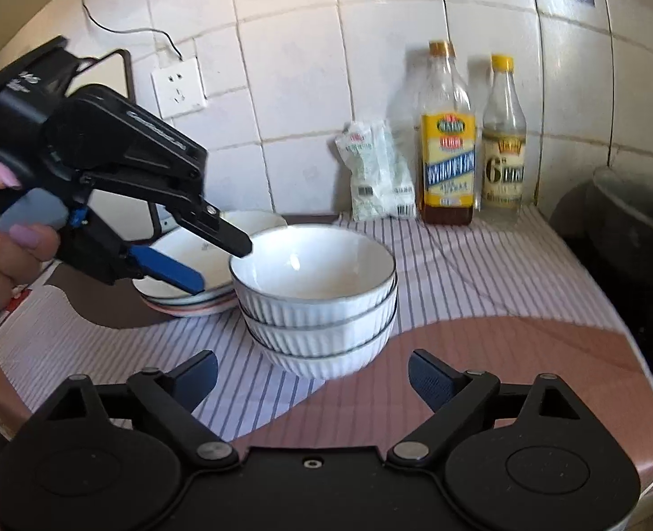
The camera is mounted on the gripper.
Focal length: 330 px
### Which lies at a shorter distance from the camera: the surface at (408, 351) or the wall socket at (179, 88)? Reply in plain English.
Pretty sure it's the surface at (408, 351).

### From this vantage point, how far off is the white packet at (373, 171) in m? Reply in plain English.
Somewhere near 0.457 m.

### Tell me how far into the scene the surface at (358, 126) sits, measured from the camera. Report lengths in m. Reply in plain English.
Maybe 0.456 m.

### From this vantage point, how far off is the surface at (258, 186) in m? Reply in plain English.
Depth: 0.540 m.

